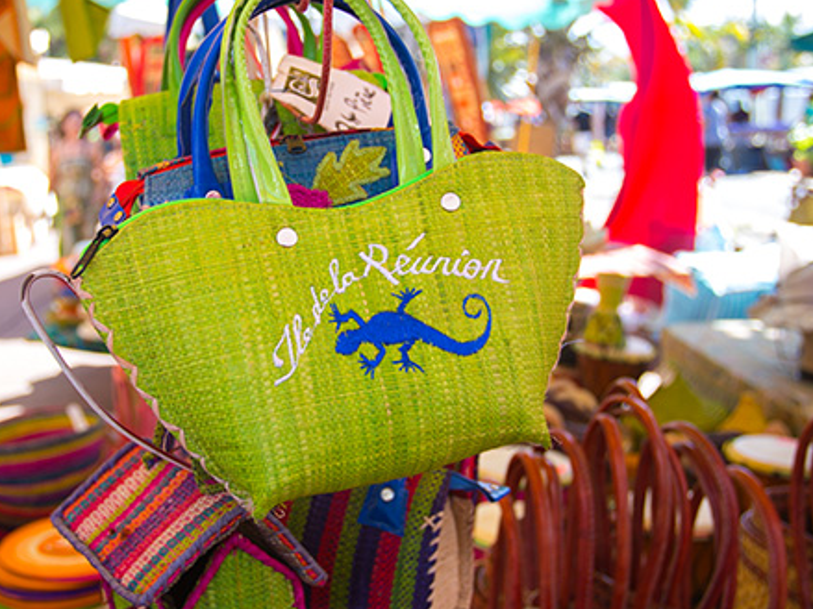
[request] Depth-wise, the green woven straw bag seen at (343,302) or the hanging price tag seen at (341,95): which comes first?
[reply] Looks like the green woven straw bag.
[request] Estimate the hanging price tag seen at (341,95)'s real width, not how big it looks in the image.
[reply] About 4.0 centimetres.
[request] How far does the camera sit from the green bag handle seen at (247,106)?
[reply] Depth: 52.8 centimetres.
[request] Teleop here, how wide is the blue handle seen at (213,62) so I can set the jaws?
[reply] Best guess: 13.1 centimetres.
[request] Please tell me the depth of the blue handle seen at (213,62) as seen from the camera.
[reply] Maybe 56.0 centimetres.
[request] Could you work out the distance between the green bag handle seen at (247,106) and the blue handle seen at (213,62)?
[reply] 5.0 centimetres
